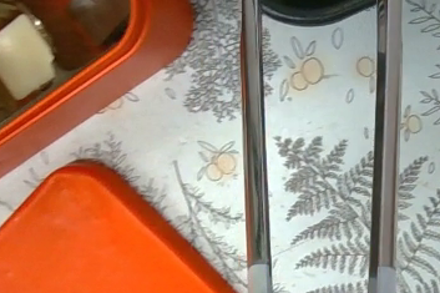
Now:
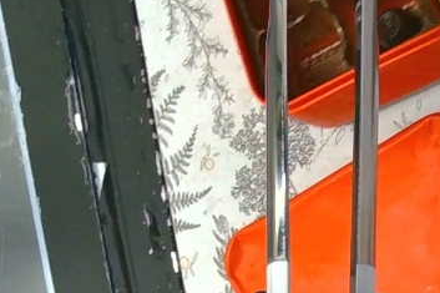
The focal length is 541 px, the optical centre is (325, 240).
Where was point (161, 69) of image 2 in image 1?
out of view
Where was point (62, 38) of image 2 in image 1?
out of view
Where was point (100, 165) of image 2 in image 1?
out of view
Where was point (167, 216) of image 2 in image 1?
out of view
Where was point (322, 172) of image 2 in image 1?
out of view
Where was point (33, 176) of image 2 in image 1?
out of view
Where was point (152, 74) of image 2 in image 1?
out of view
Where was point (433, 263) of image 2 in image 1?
out of view
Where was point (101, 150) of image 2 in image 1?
out of view
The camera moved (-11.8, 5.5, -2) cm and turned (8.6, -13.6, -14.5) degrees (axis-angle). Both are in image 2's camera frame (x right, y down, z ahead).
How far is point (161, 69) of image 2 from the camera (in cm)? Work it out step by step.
In image 1: out of view, so can't triangulate
Estimated depth ≈ 37.4 cm
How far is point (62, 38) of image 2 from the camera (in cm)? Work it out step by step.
In image 1: out of view, so can't triangulate
Estimated depth ≈ 39.6 cm
